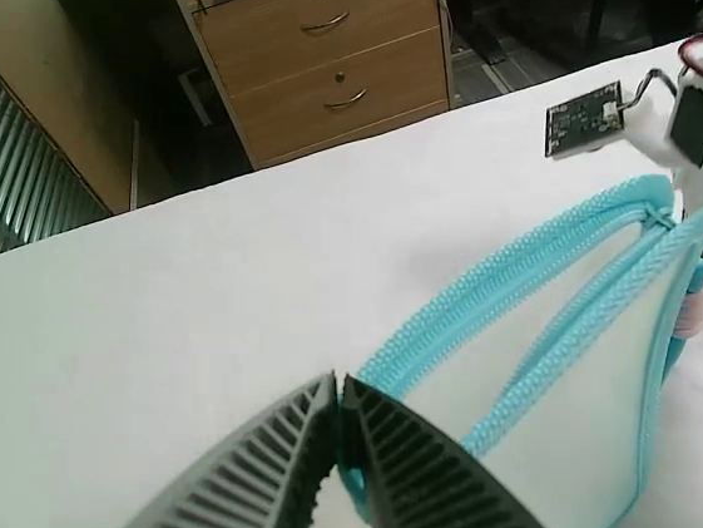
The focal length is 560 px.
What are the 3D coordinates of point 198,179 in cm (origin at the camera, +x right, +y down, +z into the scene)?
(-62.9, -34.5, 236.3)

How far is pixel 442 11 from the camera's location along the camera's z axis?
5.115 feet

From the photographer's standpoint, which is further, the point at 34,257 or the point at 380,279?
the point at 34,257

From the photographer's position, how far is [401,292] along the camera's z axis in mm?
490

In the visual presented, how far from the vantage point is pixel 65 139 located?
58.75 inches

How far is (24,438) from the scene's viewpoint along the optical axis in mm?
490

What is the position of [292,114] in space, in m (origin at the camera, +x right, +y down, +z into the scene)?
(-0.174, -0.441, 1.691)

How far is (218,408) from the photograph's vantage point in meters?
0.460

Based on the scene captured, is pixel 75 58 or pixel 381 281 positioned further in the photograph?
pixel 75 58

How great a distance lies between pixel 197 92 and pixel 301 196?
2.216 metres

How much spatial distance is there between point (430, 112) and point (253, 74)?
1.838ft

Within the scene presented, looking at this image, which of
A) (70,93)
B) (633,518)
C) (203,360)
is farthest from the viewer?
(70,93)

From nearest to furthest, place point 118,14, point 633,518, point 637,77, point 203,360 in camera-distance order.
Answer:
point 633,518, point 203,360, point 637,77, point 118,14

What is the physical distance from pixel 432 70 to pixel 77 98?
1026 mm

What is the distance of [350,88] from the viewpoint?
167.0 centimetres

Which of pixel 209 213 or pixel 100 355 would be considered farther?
pixel 209 213

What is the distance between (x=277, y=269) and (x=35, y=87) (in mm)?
1197

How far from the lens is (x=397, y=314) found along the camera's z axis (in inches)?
18.72

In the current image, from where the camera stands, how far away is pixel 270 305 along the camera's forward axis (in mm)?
519

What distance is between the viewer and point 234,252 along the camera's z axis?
57.9 centimetres

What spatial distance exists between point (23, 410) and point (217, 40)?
1200 mm

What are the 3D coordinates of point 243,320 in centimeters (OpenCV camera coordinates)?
(-9.8, 5.1, 51.6)

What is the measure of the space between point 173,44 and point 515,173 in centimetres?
226.8
